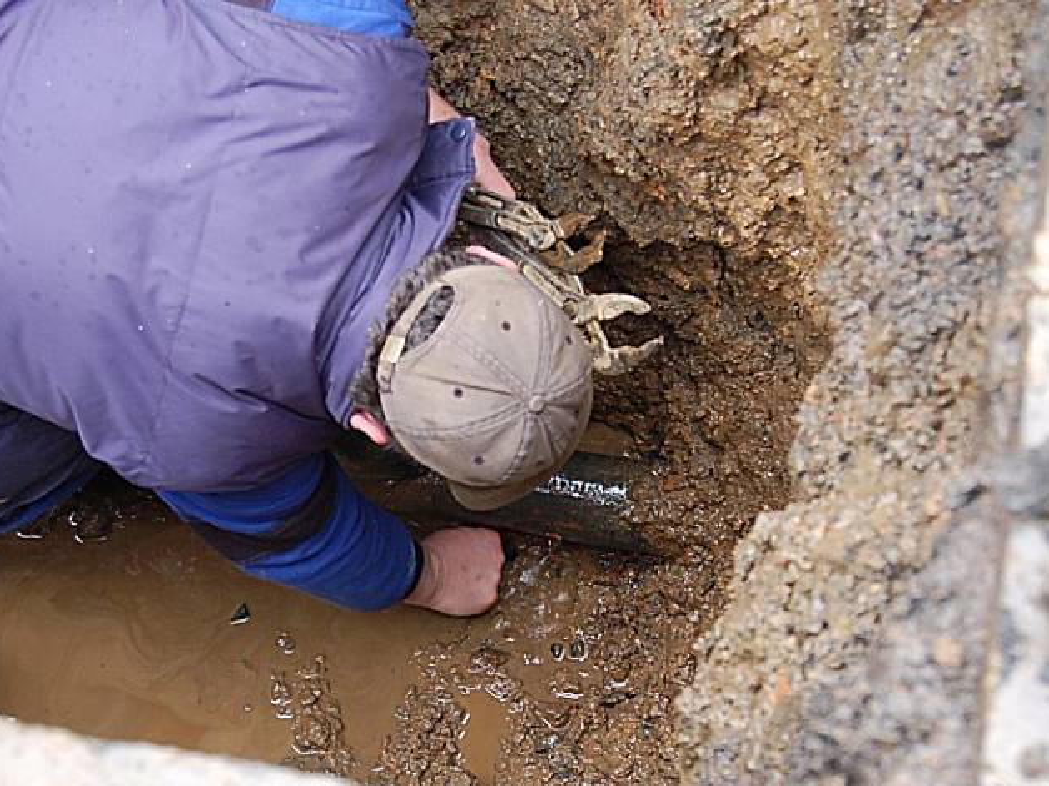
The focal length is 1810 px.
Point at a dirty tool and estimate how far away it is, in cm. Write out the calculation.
Pixel: (558, 270)
Endpoints: (477, 187), (645, 360)
Apparent size = sqrt((645 - 477)^2 + (360 - 187)^2) = 241 px
True size ≈ 23.9 cm
Distance = focal length * true size / apparent size = 1810 * 23.9 / 241 = 179.5 cm
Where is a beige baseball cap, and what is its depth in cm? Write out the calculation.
Pixel: (488, 387)
Endpoints: (477, 265), (498, 505)
Apparent size = sqrt((498 - 477)^2 + (505 - 265)^2) = 241 px
True size ≈ 21.6 cm
Distance = focal length * true size / apparent size = 1810 * 21.6 / 241 = 162.2 cm
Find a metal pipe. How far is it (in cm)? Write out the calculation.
Pixel: (541, 510)
Endpoints: (348, 473), (631, 510)
Apparent size = sqrt((631 - 348)^2 + (510 - 473)^2) = 285 px
True size ≈ 34.2 cm
Distance = focal length * true size / apparent size = 1810 * 34.2 / 285 = 217.2 cm
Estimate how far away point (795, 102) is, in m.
1.71
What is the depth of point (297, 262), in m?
1.55
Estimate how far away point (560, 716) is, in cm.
216.3
